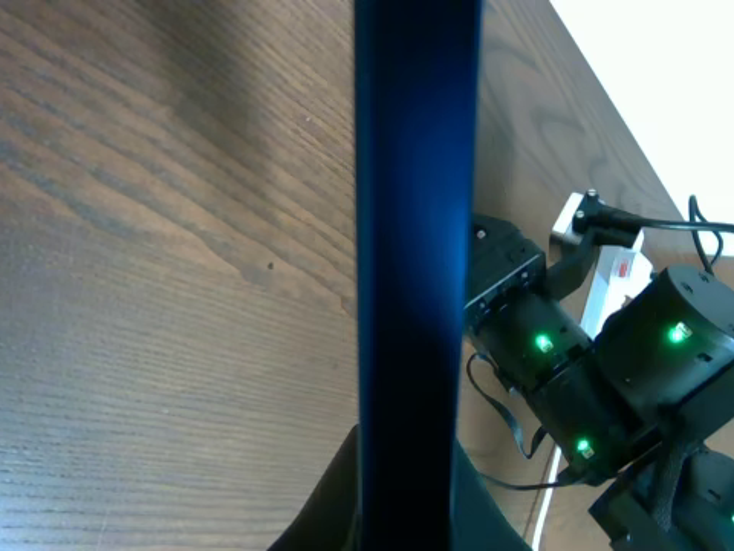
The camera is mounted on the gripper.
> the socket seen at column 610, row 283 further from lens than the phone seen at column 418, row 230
Yes.
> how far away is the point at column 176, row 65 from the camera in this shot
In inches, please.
Around 10.1 inches.
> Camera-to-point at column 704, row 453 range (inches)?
Around 10.1 inches.
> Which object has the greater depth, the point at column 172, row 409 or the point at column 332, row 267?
The point at column 332, row 267.
